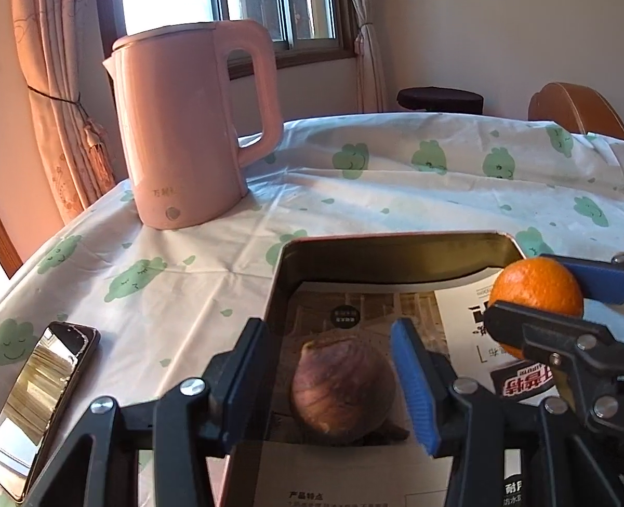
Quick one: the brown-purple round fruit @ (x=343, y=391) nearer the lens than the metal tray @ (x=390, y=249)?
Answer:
Yes
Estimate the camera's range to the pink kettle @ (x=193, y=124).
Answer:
It's roughly 11.1 inches from the lens.
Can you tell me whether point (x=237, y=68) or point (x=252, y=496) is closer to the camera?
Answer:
Point (x=252, y=496) is in front.
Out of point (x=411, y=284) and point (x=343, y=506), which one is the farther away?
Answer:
Farther: point (x=411, y=284)
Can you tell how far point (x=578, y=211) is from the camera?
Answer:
Point (x=578, y=211) sits about 10.3 inches away.
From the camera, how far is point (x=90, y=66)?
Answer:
Roughly 24.8 inches from the viewpoint.
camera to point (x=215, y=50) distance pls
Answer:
Looks like 10.3 inches.
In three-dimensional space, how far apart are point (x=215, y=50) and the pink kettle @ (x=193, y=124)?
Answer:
Estimated: 3.2 inches.
